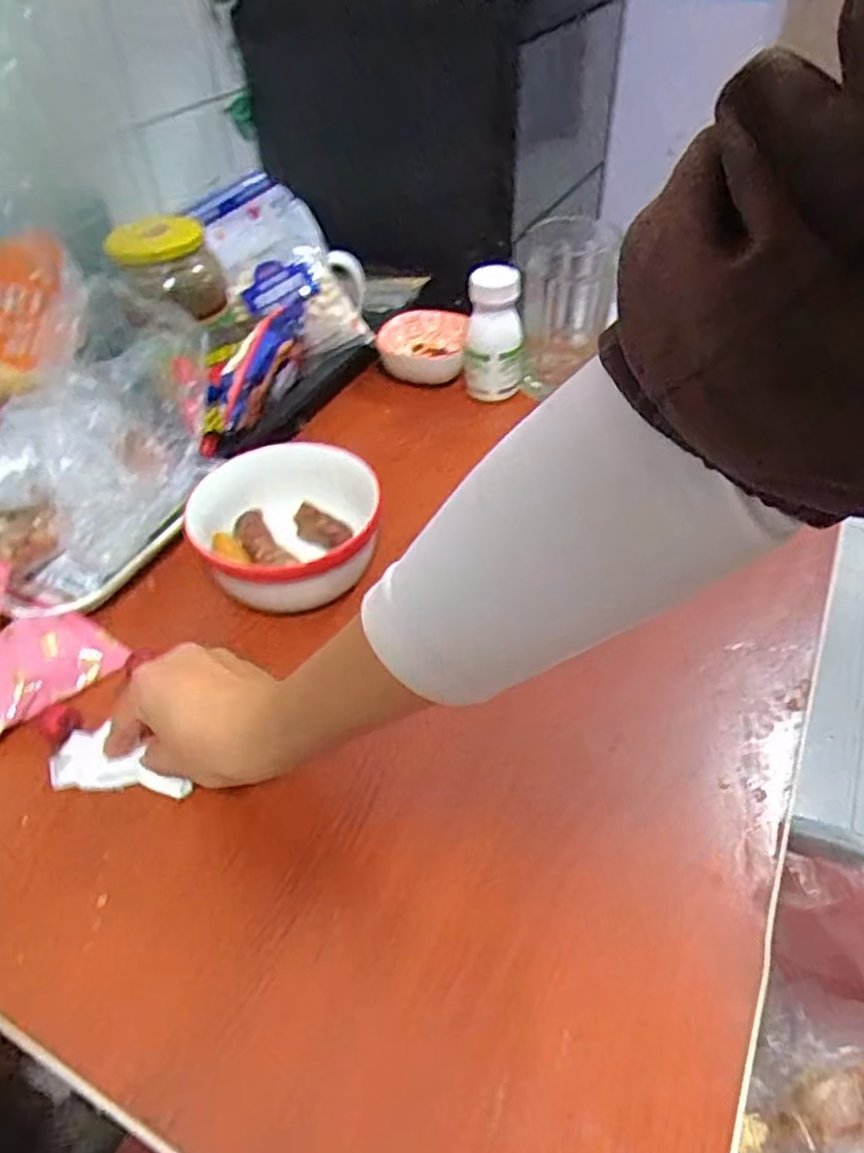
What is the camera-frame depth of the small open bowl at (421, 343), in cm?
67.3
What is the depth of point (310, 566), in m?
0.446
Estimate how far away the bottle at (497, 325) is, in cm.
61.4
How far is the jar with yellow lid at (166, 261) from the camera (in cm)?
53.1
